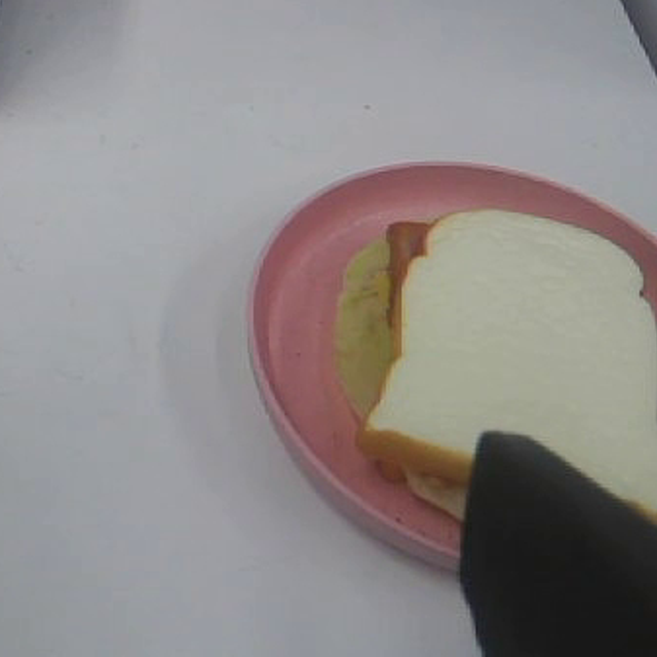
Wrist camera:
Prompt: Advance the TCP 0.42 metres along its approach direction: would it remain short of the pink plate @ (305, 256)? Yes or no?
Response: no

Prompt: Which way, and how far, should the hand shift sideways to be centered on the pink plate @ (305, 256) (m)?
Response: right: 0.060

